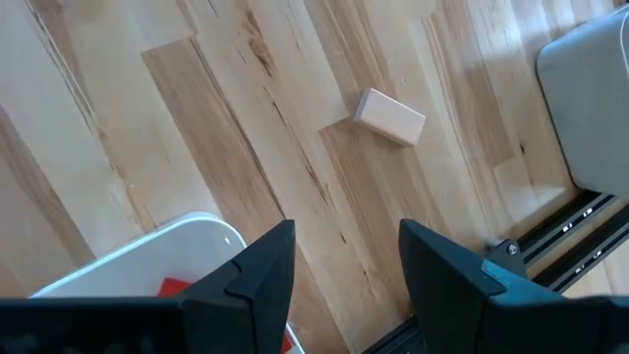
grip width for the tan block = 3.2cm
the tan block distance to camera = 28.0cm
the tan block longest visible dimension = 6.5cm
